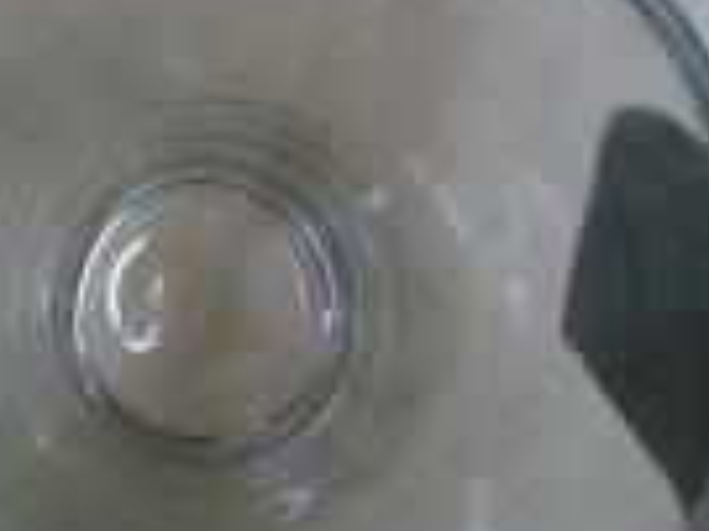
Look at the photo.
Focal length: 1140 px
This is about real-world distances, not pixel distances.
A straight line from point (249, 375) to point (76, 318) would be 28 millimetres long.
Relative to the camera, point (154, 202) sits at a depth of 171 millimetres.
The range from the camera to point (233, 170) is 166 millimetres.
